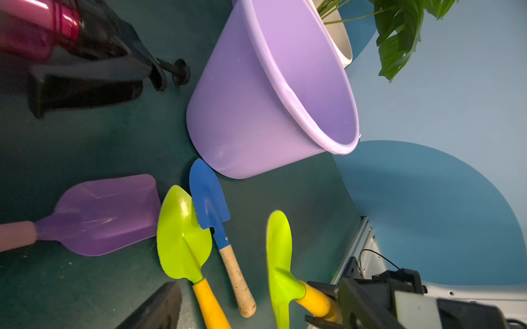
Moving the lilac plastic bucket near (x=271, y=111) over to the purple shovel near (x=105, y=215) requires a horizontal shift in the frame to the left.
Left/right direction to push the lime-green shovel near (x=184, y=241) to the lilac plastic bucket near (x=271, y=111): right.
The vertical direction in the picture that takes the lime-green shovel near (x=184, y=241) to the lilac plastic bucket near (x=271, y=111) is up.
